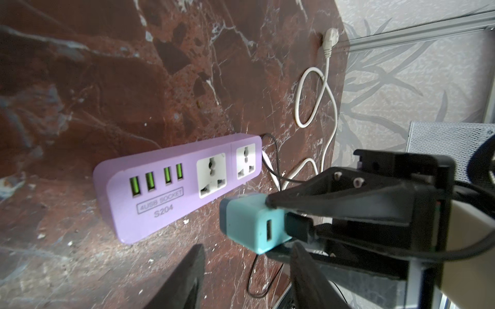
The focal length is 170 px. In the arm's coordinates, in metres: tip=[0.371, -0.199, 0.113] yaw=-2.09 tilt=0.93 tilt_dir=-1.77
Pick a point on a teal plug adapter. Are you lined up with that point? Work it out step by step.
Teal plug adapter: pixel (251, 223)
Spot straight below the gripper: (176, 208)
Gap right in the picture ≈ 0.014 m
Gap up in the picture ≈ 0.006 m (as if seen from straight overhead; perspective puts the point's pixel below the landing spot)
Picture right, in the arm's axes = (cos(yaw), sin(yaw)) = (cos(-2.09), sin(-2.09)) = (-0.496, -0.868)
Picture up, in the arm's axes = (-sin(yaw), cos(yaw)) = (0.868, -0.496)
Move = gap right · picture right + gap up · picture up = 0.014 · (-0.496, -0.868) + 0.006 · (0.868, -0.496) = (-0.002, -0.015) m
New position = tip + move = (0.371, -0.199) + (-0.002, -0.015) = (0.369, -0.214) m
Distance to move = √((-0.002)² + (-0.015)²) = 0.015 m
Lined up (within 0.02 m)? 0.015 < 0.02, so yes
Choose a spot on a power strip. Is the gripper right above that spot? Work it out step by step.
Power strip: pixel (153, 186)
Spot straight below the gripper: (176, 208)
Gap right in the picture ≈ -0.014 m
Gap up in the picture ≈ 0.023 m
Picture right, in the arm's axes = (cos(yaw), sin(yaw)) = (cos(-2.09), sin(-2.09)) = (-0.496, -0.868)
Picture up, in the arm's axes = (-sin(yaw), cos(yaw)) = (0.868, -0.496)
Move = gap right · picture right + gap up · picture up = -0.014 · (-0.496, -0.868) + 0.023 · (0.868, -0.496) = (0.027, 0.001) m
New position = tip + move = (0.371, -0.199) + (0.027, 0.001) = (0.398, -0.198) m
Distance to move = √(0.027² + 0.001²) = 0.027 m
Lined up (within 0.02 m)? 0.027 ≥ 0.02, so no
